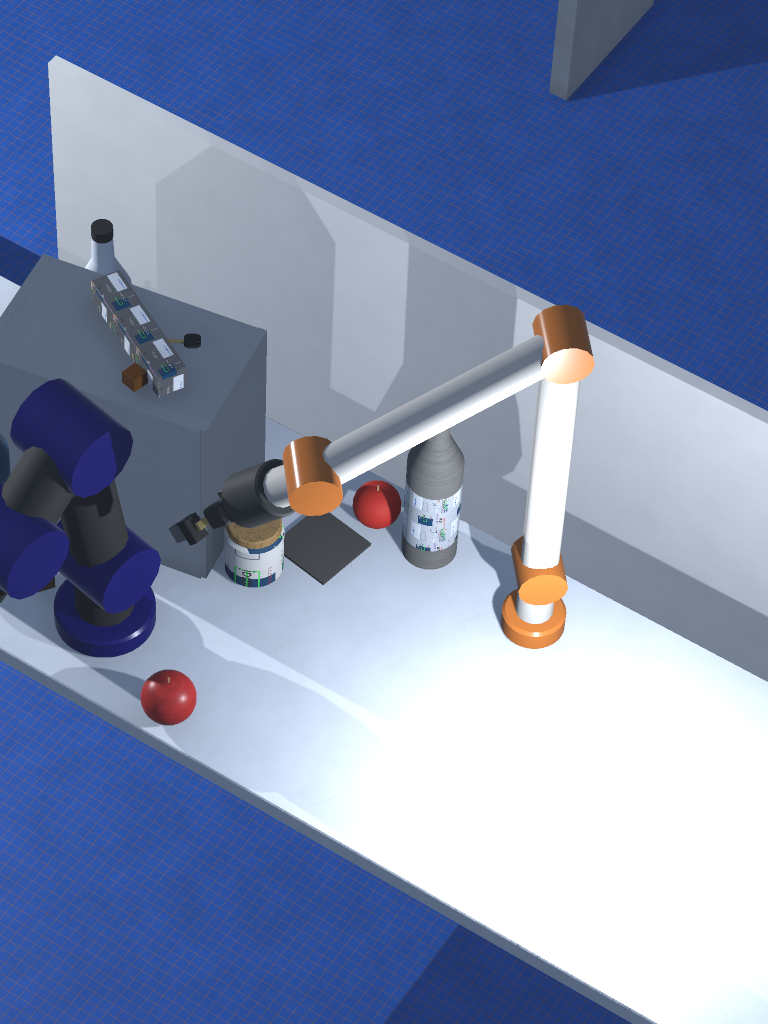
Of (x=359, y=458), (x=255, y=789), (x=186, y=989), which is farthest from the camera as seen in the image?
(x=186, y=989)

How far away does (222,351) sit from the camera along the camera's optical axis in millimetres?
4418

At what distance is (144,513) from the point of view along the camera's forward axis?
4.510 metres

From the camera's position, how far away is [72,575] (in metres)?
4.390

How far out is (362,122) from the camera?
6.192m

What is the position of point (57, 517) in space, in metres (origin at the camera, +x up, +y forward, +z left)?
(-0.007, 4.165, 0.402)

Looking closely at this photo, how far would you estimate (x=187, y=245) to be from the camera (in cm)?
511.8

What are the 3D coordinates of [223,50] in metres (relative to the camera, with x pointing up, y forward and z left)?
(0.859, 6.297, 0.299)

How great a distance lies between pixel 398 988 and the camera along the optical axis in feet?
16.555

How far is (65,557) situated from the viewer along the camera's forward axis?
418.5 cm

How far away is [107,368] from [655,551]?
978mm

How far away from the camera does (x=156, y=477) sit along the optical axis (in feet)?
14.566

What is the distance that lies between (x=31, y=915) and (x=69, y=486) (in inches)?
45.71

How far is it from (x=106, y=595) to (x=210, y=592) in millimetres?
228

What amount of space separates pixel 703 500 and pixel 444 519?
0.481 m

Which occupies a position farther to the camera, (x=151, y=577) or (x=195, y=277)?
(x=195, y=277)

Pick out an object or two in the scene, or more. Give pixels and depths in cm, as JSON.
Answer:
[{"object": "box", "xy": [138, 333], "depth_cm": 438.1}, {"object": "key", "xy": [188, 340], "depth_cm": 442.3}]

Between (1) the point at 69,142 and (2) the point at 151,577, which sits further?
(1) the point at 69,142
